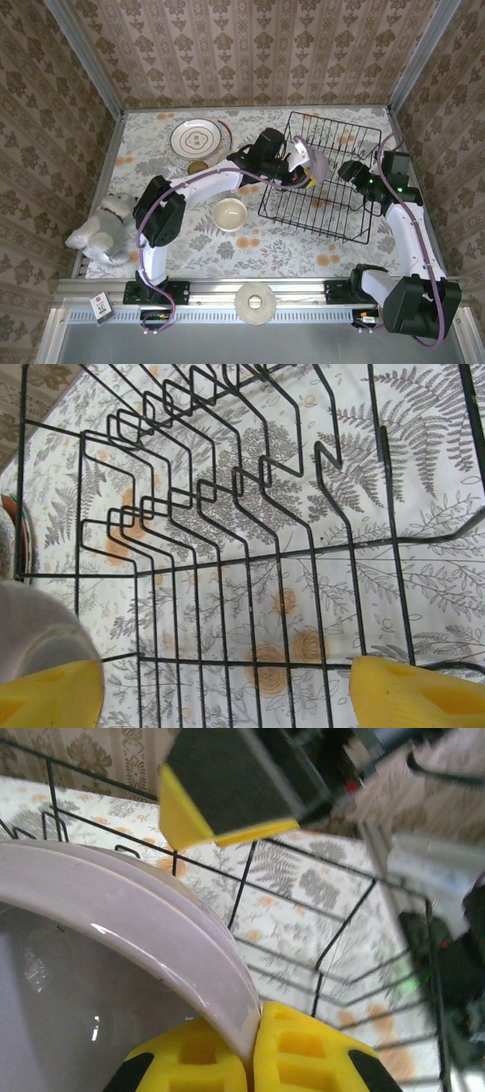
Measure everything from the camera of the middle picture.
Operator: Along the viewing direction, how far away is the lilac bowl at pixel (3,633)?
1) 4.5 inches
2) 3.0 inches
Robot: 1
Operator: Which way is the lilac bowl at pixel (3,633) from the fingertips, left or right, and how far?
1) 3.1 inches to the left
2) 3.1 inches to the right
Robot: 1
